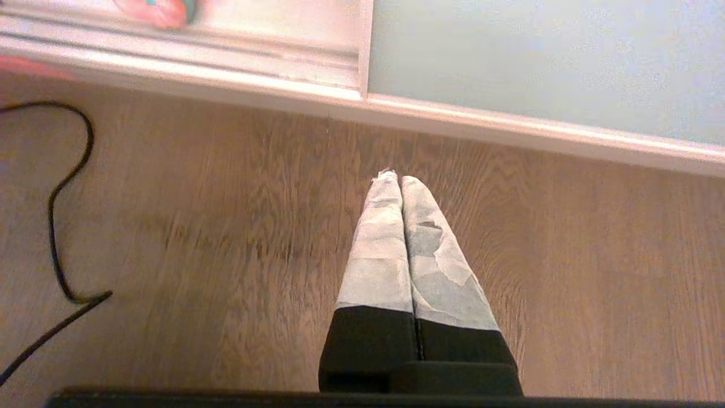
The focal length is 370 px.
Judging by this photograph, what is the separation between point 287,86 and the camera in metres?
0.658

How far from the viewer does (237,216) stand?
67.1 centimetres

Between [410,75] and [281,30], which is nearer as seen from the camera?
[410,75]

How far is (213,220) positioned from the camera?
66.8 centimetres

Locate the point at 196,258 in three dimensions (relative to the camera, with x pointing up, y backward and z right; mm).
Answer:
(-94, -650, -304)

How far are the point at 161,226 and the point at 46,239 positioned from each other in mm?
200

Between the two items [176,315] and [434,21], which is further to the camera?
[176,315]

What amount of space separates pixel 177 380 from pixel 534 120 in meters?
0.753

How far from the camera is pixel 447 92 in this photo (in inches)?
23.92

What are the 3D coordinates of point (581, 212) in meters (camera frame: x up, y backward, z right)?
(-0.013, -0.706, 0.419)

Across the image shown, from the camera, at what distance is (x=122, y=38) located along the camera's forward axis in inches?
26.10

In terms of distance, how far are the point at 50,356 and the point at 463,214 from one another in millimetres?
754

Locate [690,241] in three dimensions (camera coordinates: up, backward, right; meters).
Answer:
(-0.069, -0.705, 0.630)

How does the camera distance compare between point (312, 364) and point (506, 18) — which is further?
point (312, 364)

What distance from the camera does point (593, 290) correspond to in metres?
0.672

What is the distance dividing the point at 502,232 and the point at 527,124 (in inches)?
7.87

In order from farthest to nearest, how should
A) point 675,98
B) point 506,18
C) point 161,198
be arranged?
point 161,198 > point 675,98 > point 506,18

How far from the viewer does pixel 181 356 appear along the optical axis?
2.009ft

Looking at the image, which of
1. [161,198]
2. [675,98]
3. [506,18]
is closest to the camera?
[506,18]

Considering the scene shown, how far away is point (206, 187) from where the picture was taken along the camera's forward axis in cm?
68.1

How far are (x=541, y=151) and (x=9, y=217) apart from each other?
1.003 meters

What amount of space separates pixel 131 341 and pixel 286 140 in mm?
444

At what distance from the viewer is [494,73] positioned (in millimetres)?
545
